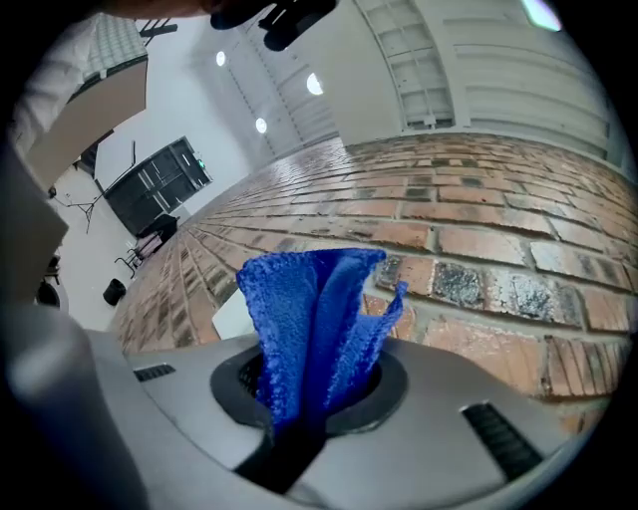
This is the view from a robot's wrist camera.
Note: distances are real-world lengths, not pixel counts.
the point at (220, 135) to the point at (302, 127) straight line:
7.7 ft
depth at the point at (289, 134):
11.1 ft
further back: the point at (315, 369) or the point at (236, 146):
the point at (236, 146)
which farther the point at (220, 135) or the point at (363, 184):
the point at (220, 135)
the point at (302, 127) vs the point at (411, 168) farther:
the point at (302, 127)
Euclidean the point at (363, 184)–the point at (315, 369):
1.2 ft
